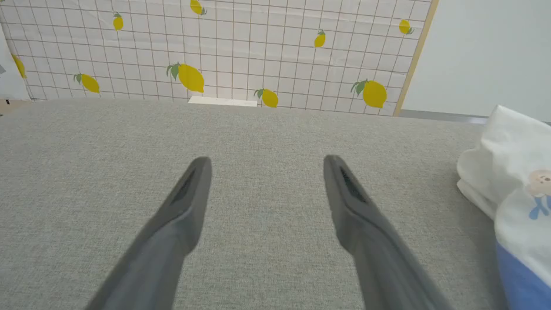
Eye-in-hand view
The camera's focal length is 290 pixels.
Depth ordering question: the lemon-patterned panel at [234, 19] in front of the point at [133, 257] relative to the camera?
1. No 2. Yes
1.
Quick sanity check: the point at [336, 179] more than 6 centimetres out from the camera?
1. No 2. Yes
2.
